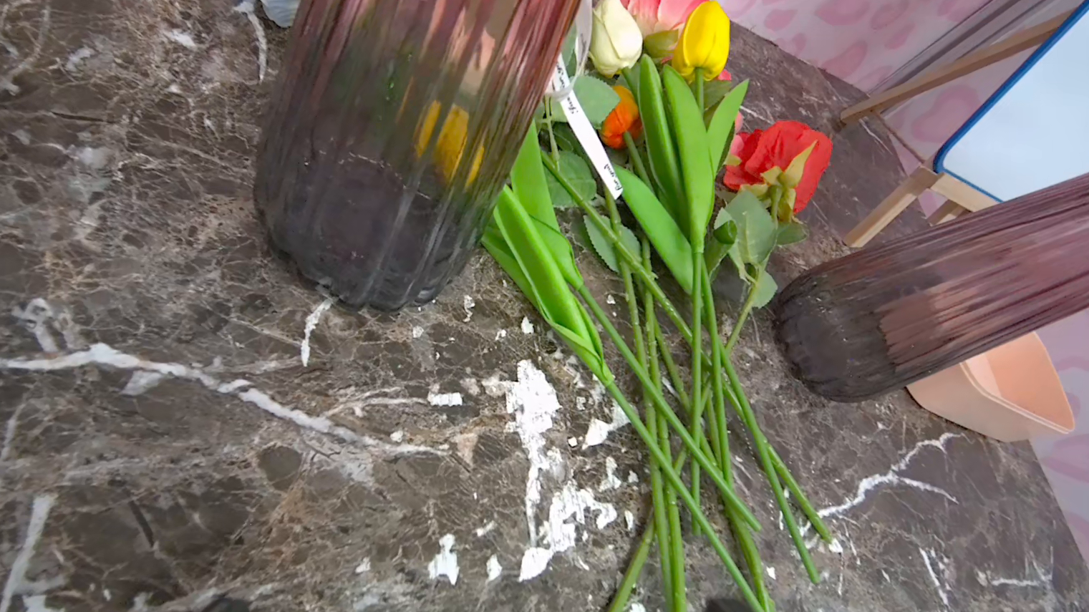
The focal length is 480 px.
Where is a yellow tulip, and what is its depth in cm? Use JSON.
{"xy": [702, 46], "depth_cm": 32.7}
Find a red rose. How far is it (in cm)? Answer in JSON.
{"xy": [770, 147], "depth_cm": 39.5}
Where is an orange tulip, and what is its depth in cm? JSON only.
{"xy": [621, 121], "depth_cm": 33.3}
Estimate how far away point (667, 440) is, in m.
0.275
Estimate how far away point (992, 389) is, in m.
0.517
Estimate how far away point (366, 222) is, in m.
0.174
